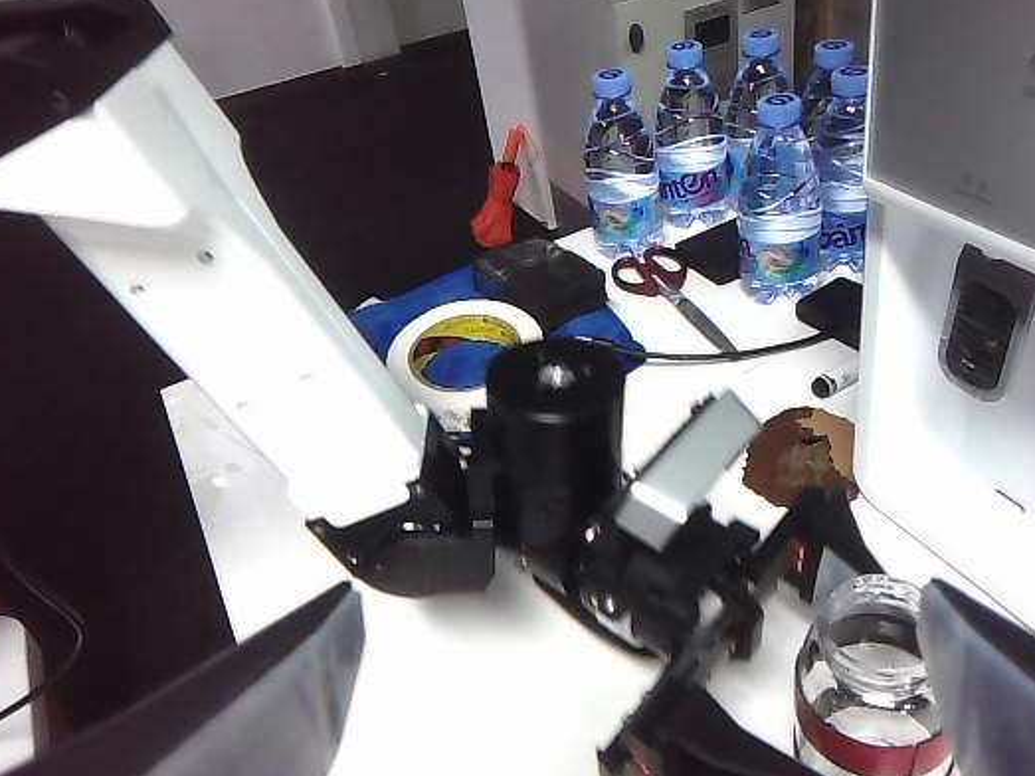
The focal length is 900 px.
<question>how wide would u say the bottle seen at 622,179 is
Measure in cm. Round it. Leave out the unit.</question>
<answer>6</answer>
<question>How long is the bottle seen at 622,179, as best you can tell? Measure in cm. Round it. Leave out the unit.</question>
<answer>16</answer>
